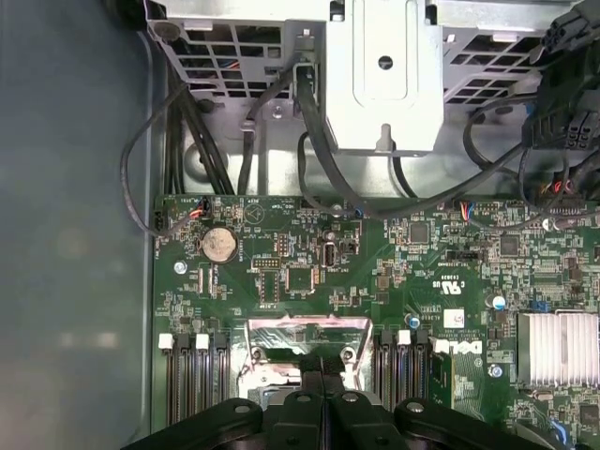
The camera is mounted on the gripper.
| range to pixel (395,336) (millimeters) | 227 |
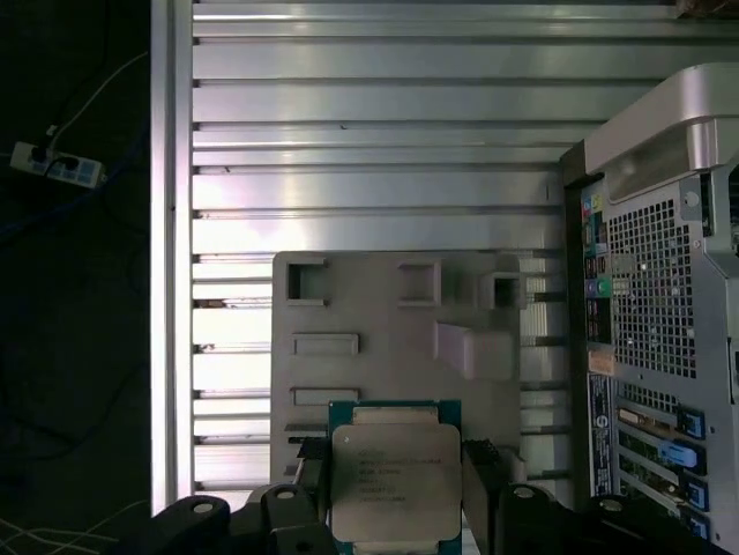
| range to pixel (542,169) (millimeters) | 416 |
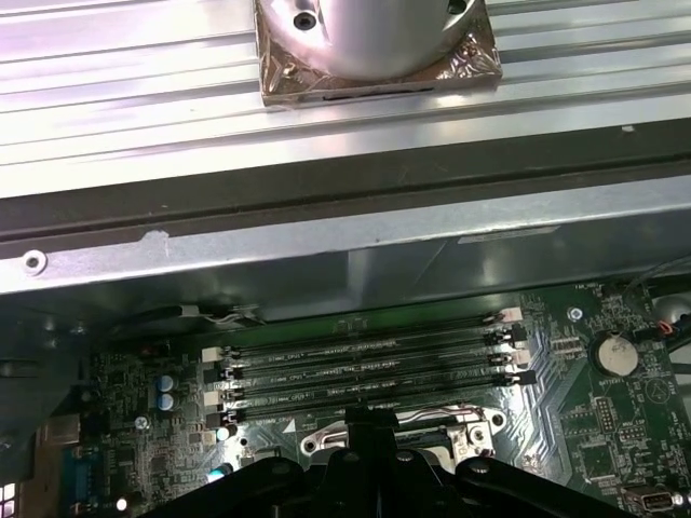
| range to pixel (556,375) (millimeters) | 220 |
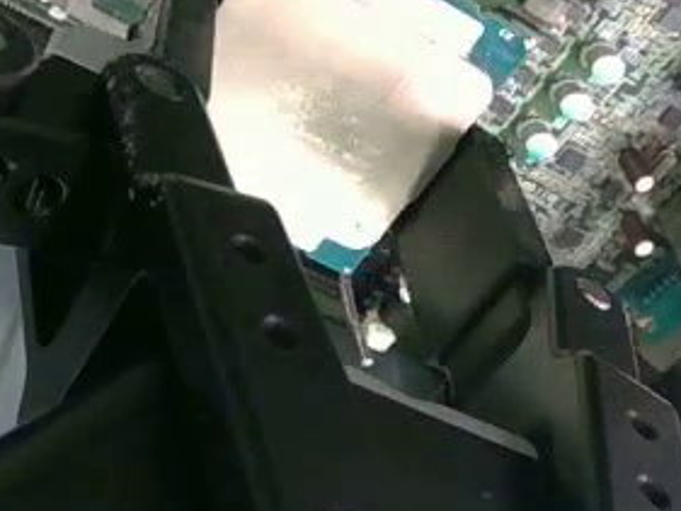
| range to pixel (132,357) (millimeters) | 89 |
